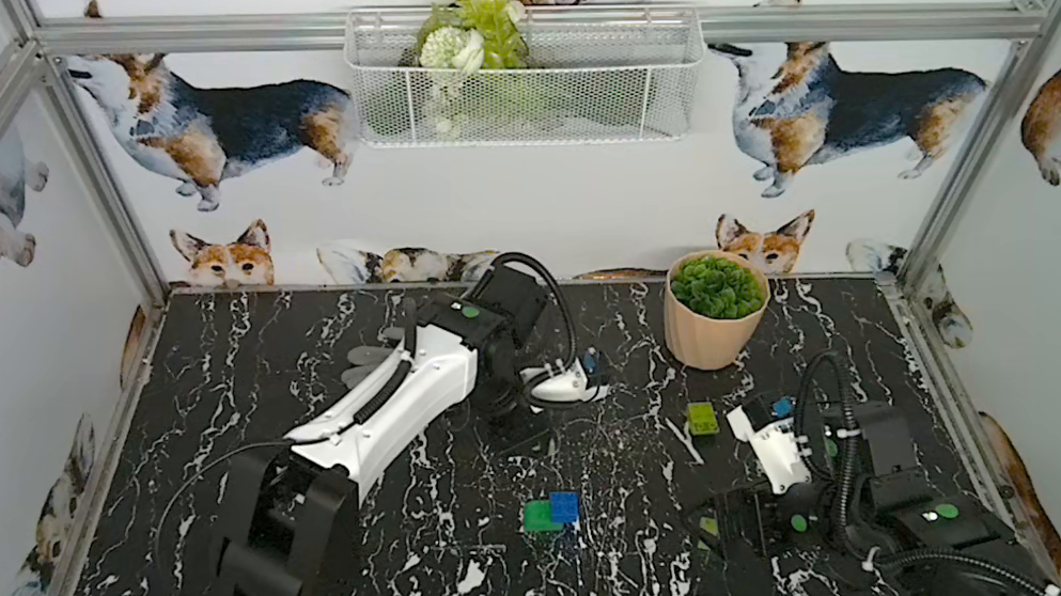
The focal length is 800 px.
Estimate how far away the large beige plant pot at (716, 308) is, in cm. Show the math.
Real span ≈ 16.5 cm
Endpoints: (716, 249), (716, 367)
Span in pixels = 367 - 249 = 118 px
Depth = focal length × real span / span in pixels = 800 × 16.5 / 118 = 111.9 cm
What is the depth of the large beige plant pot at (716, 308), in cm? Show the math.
Real span ≈ 13.6 cm
Endpoints: (665, 308), (767, 308)
Span in pixels = 767 - 665 = 102 px
Depth = focal length × real span / span in pixels = 800 × 13.6 / 102 = 106.7 cm
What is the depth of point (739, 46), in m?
1.00
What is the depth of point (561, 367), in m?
0.82
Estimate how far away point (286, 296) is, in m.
1.24
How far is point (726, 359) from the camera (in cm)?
112.2
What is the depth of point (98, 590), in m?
0.93
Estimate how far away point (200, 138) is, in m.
1.08
